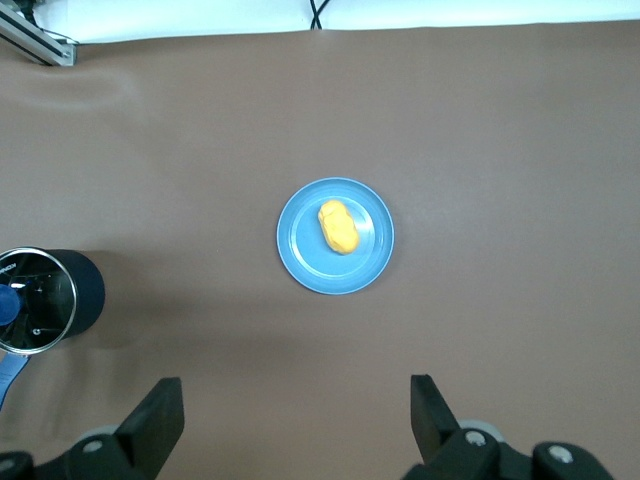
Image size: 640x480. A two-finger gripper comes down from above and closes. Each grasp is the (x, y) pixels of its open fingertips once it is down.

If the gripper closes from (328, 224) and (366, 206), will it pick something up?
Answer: No

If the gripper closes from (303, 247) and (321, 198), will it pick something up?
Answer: No

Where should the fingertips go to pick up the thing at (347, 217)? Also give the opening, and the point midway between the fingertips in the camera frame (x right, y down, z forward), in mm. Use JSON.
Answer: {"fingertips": [[319, 236], [357, 219]], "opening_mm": 71, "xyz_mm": [27, -23, 652]}

